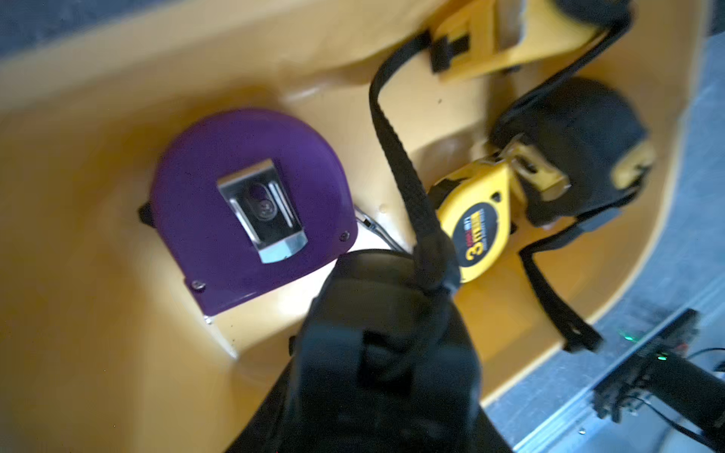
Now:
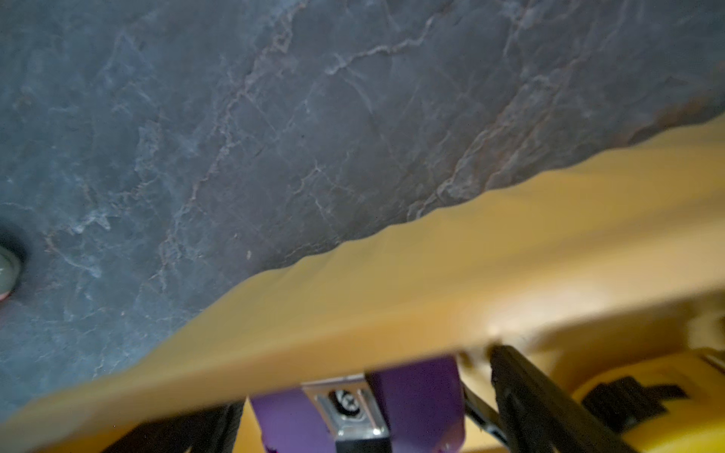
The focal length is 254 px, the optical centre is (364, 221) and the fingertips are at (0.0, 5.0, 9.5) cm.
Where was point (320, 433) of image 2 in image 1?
[244, 250]
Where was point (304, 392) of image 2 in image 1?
[221, 194]
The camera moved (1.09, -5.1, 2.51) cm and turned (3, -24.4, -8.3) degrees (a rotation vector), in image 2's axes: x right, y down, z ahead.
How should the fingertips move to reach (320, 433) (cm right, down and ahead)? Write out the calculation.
In image 1: (244, 250)
Lens distortion: small
Without the rotation = (244, 250) rotated by (-3, 24.4, 8.3) degrees = (356, 252)
Disparity in y = 252 - 433 = -181 px
Pixels from centre = 252 - 221 = 31 px
Depth = (focal length * move down - pixels from centre * move ahead) / disparity = (254 * (-5.1) - 31 * 2.51) / (-181) = (-1295.4 - 77.81) / (-181) = -1373.21 / (-181) = 7.6 cm
Right of the camera ~ -1.3 cm
Down from the camera ~ 6.0 cm
Offset = (right, down, depth) - fingertips = (-1.3, 6.0, 7.6) - (0.0, 5.0, 9.5) = (-1.3, 1.0, -1.9) cm
Between the fingers? yes
